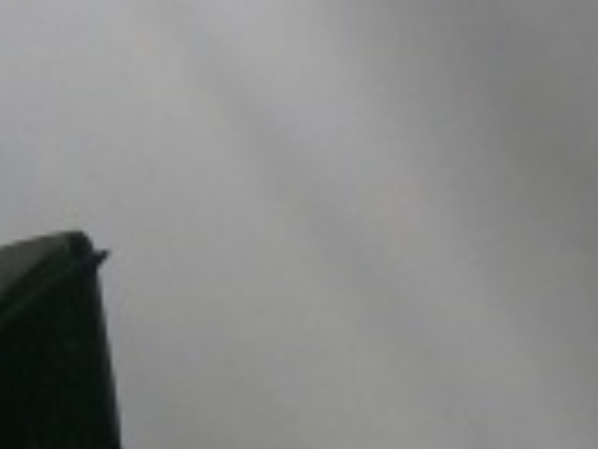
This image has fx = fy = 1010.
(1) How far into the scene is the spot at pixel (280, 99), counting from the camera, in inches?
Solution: About 8.6 in from the camera.
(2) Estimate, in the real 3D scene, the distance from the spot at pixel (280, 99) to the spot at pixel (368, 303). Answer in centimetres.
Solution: I'd say 4.7 cm.
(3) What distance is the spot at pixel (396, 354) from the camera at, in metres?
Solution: Maybe 0.215 m.
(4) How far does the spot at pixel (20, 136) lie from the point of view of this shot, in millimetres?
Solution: Approximately 230 mm.
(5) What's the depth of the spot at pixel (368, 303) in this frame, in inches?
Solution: Roughly 8.5 in.
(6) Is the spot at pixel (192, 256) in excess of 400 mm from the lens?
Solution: No.
